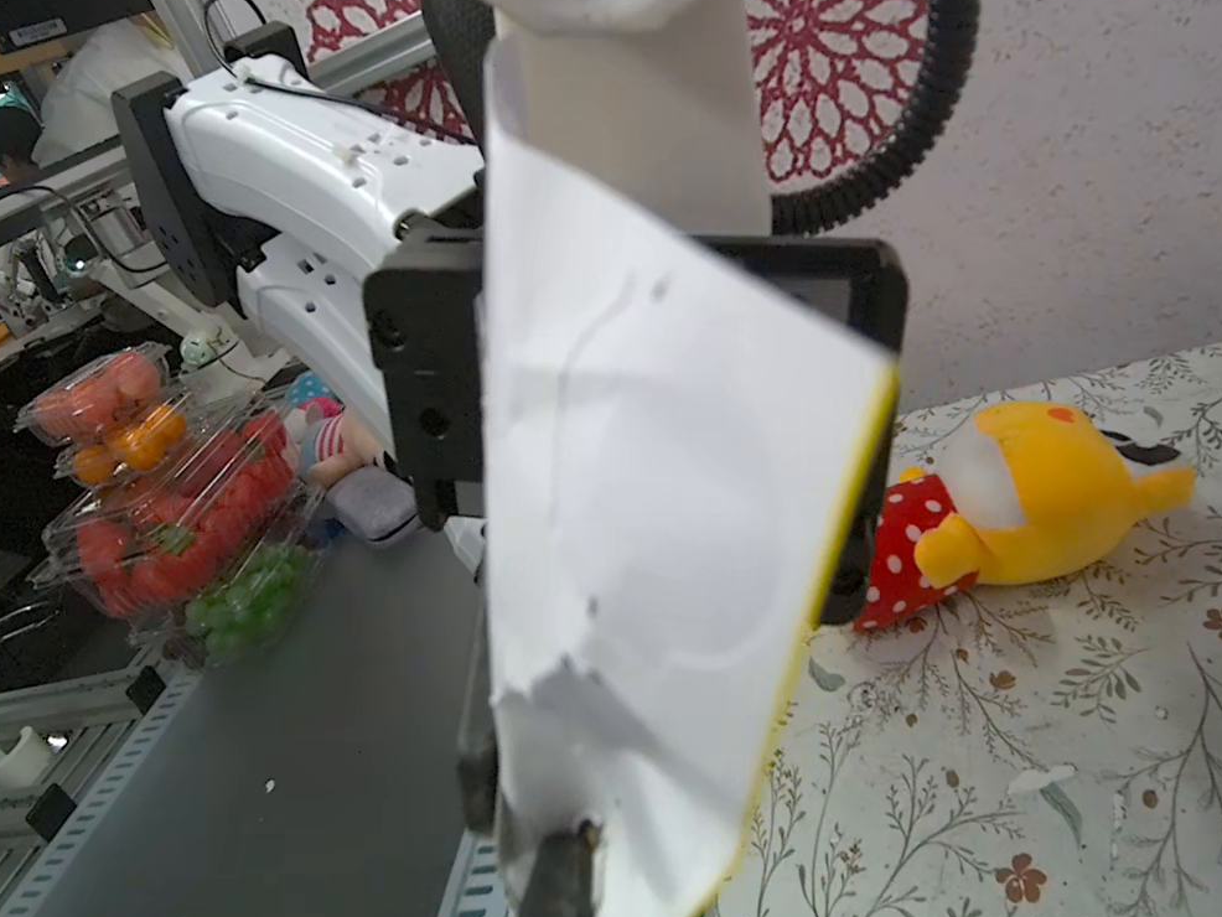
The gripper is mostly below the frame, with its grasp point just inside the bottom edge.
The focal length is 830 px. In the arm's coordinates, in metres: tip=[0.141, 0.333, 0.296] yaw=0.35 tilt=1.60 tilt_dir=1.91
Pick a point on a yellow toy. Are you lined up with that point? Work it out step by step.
Yellow toy: at (1036, 492)
Where the gripper would land if it went straight down: (598, 887)
Offset right in the image ≈ 0.162 m
Offset up in the image ≈ 0.302 m
Image right, in the arm's axes = (cos(yaw), sin(yaw)) = (cos(0.35), sin(0.35)) = (0.939, 0.343)
Image up, in the arm's axes = (-sin(yaw), cos(yaw)) = (-0.343, 0.939)
Move = offset right × image right + offset up × image up = 0.162 × (0.939, 0.343) + 0.302 × (-0.343, 0.939) = (0.049, 0.339) m
Goal = tip + move = (0.141, 0.333) + (0.049, 0.339) = (0.190, 0.672) m
Distance to move = √(0.049² + 0.339²) = 0.343 m
Lined up (within 0.02 m)? 0.343 ≥ 0.02, so no
